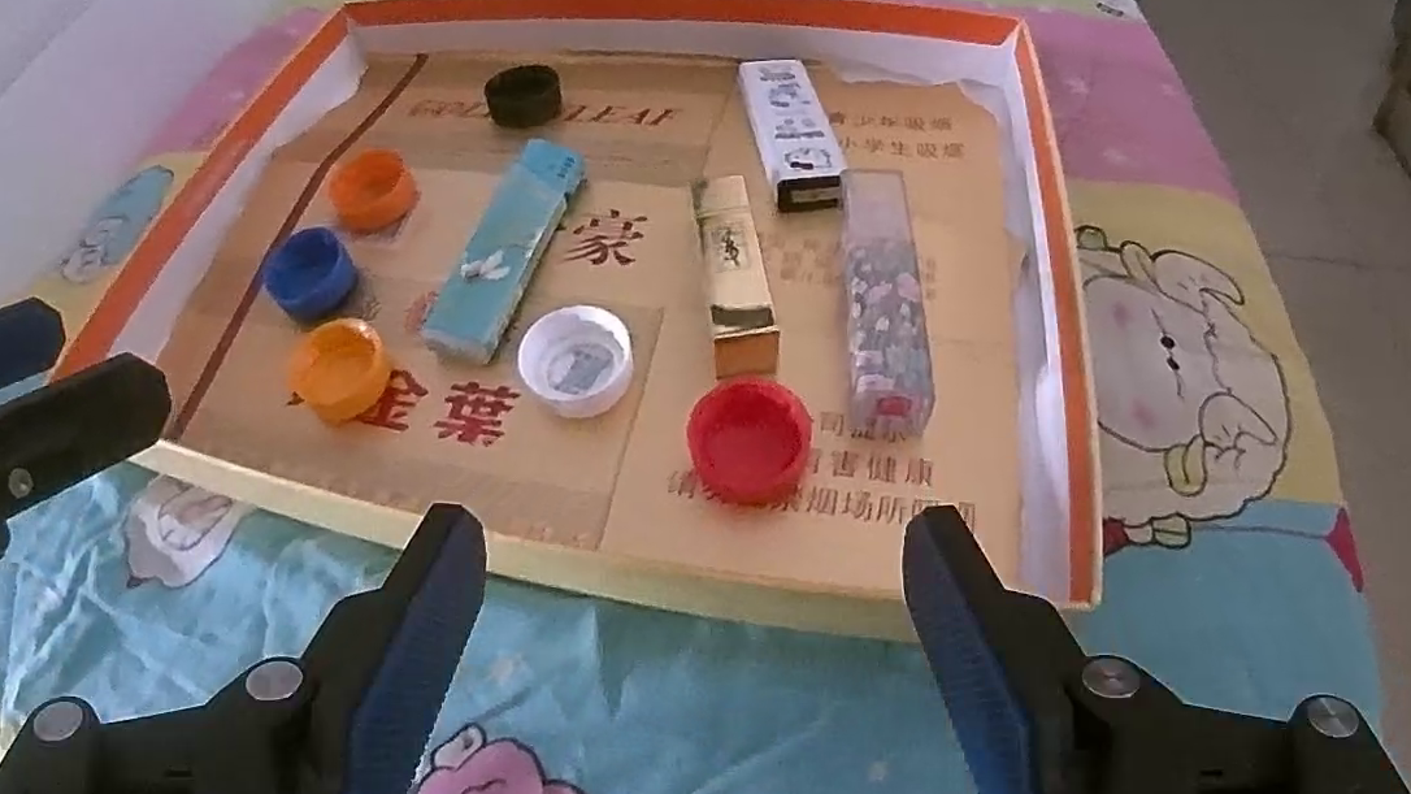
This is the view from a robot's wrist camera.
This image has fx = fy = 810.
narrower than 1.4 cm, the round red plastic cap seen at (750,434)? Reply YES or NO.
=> NO
